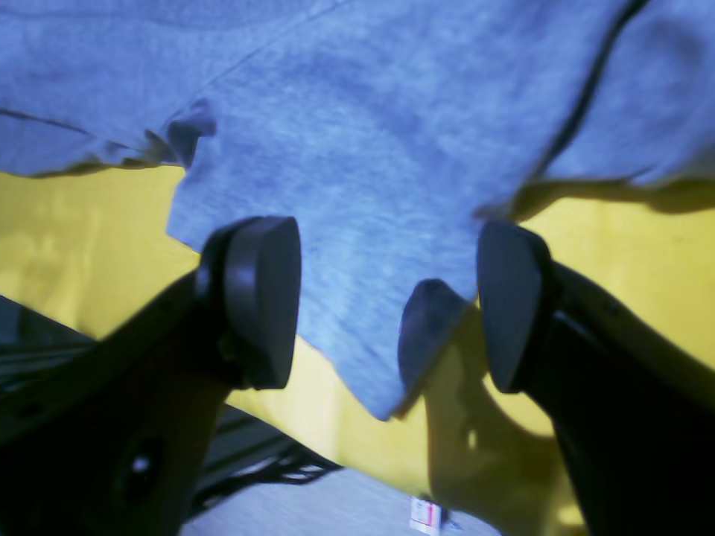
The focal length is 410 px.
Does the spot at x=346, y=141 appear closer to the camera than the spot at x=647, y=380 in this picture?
No
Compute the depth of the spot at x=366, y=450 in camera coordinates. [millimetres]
Looks like 185 millimeters.
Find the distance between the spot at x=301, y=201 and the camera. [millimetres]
That's 205 millimeters.
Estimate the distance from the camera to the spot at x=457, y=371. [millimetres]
Around 167 millimeters.
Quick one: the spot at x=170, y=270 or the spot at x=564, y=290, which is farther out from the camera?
The spot at x=170, y=270 is further away.
